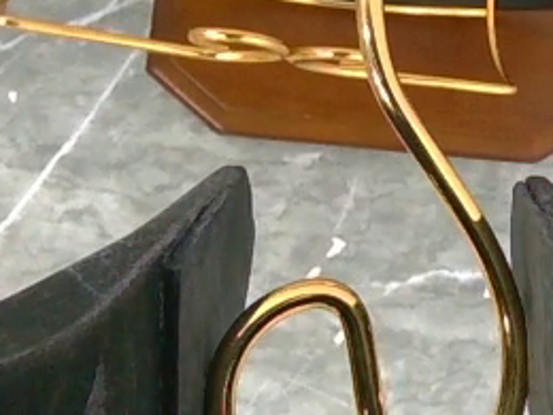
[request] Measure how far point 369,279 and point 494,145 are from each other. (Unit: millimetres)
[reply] 87 mm
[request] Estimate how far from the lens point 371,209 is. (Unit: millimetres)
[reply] 399 mm
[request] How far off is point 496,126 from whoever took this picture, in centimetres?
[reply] 37.8 cm
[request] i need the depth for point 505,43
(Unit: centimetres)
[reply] 37.3 cm
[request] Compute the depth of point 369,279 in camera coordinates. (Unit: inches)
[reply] 15.8 in
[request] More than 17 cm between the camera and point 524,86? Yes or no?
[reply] Yes
